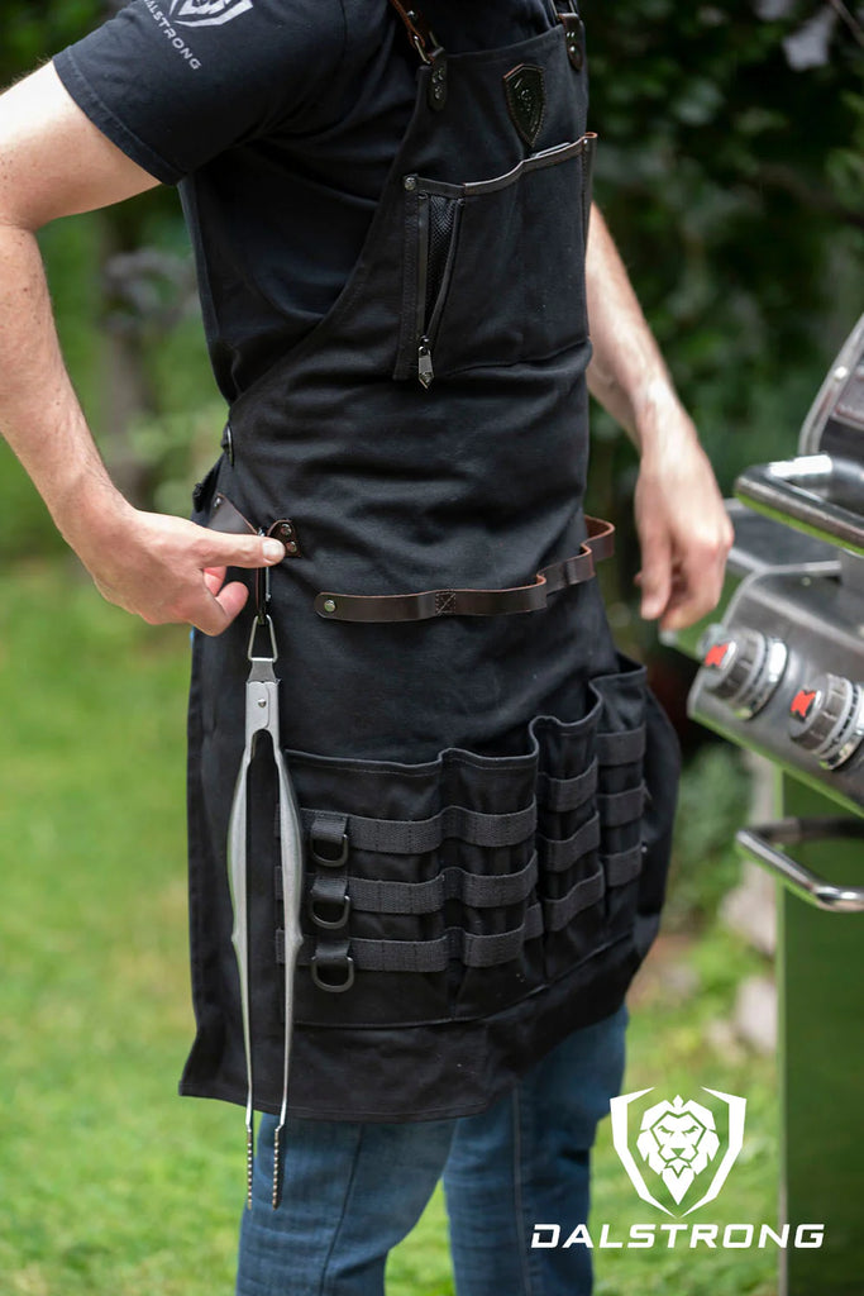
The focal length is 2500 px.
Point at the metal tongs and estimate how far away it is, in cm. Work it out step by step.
Location: (290, 868)
Endpoints: (265, 604), (275, 1205)
Apparent size = sqrt((275 - 265)**2 + (1205 - 604)**2) = 601 px
Real size ~ 42.0 cm
Distance from the camera = focal length * real size / apparent size = 2500 * 42.0 / 601 = 174.7 cm
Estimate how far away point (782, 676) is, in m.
1.893
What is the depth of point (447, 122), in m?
1.691
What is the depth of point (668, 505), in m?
1.963
